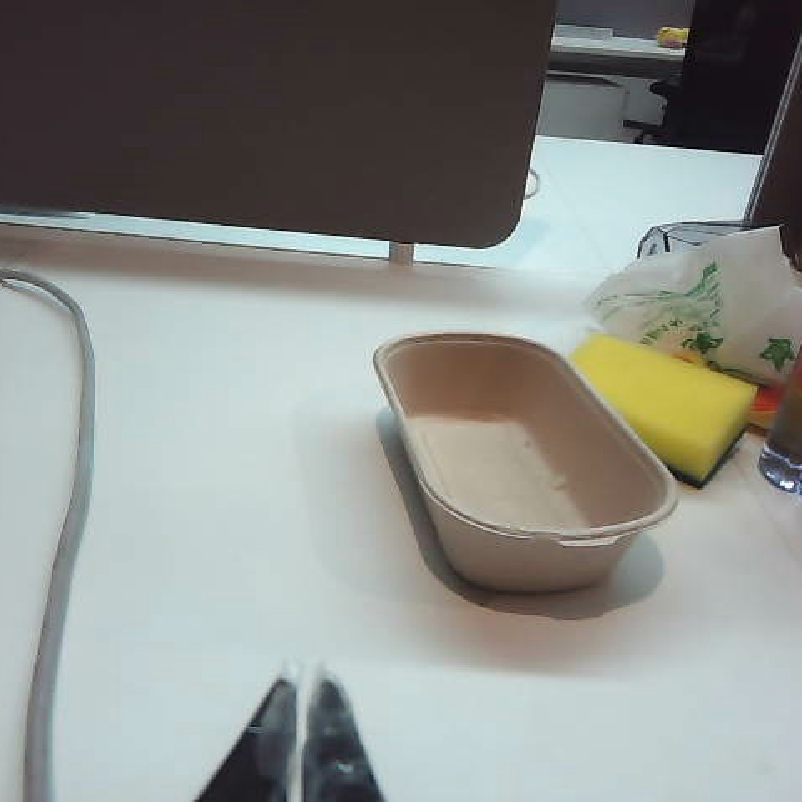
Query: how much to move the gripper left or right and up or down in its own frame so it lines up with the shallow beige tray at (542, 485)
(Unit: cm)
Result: right 9.4, down 16.9
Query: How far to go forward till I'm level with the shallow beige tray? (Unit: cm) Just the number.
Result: 26.1
